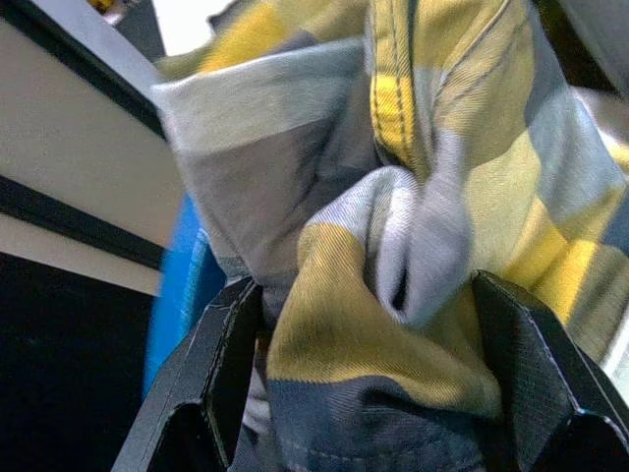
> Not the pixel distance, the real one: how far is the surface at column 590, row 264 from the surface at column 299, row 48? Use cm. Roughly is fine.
Around 9 cm
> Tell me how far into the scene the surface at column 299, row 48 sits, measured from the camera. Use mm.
Around 94 mm
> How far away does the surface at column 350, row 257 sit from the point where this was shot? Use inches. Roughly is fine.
Around 3 in
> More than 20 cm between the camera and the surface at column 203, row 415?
No
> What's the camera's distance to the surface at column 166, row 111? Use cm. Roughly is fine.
Around 9 cm
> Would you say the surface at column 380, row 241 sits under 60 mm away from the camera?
No
